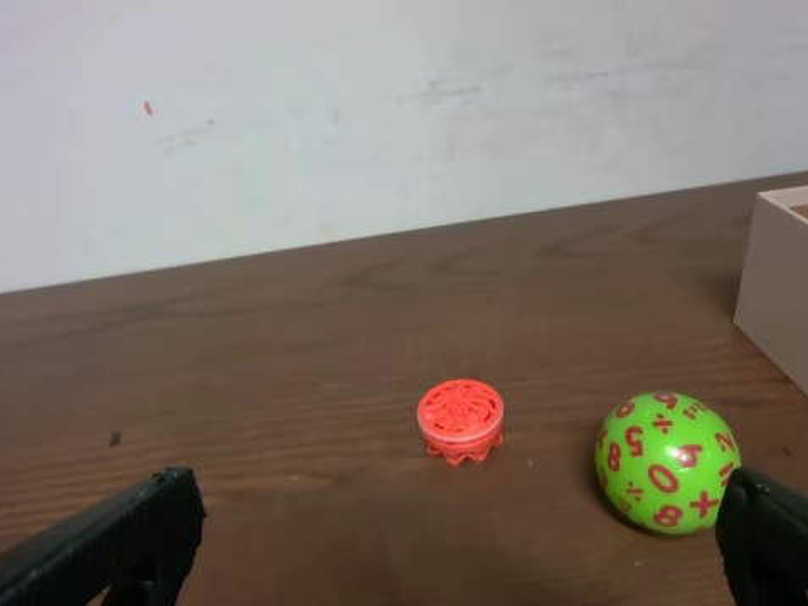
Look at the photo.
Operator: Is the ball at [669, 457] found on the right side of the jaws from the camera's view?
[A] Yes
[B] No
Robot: [A]
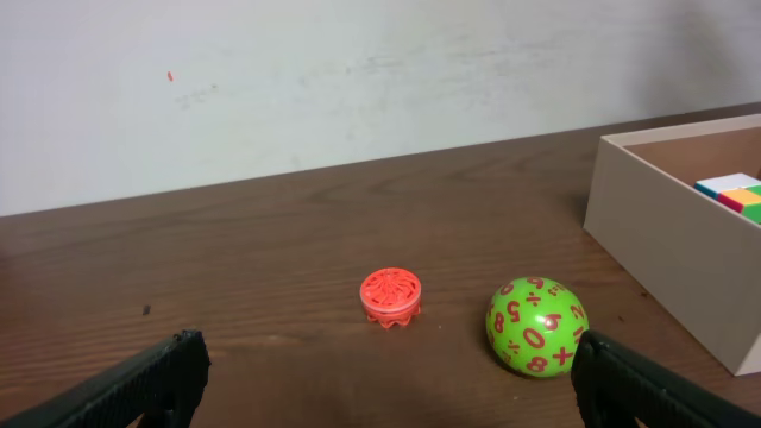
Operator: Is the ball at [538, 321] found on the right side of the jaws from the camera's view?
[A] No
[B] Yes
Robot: [B]
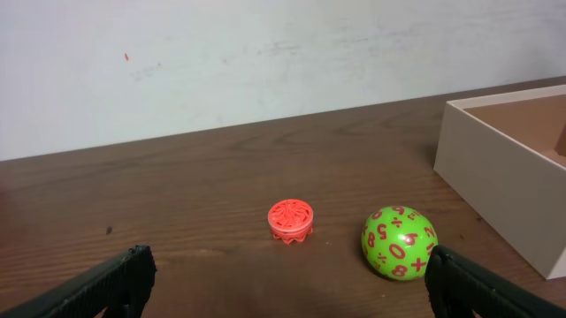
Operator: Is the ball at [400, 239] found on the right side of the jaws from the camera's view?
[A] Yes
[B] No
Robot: [A]
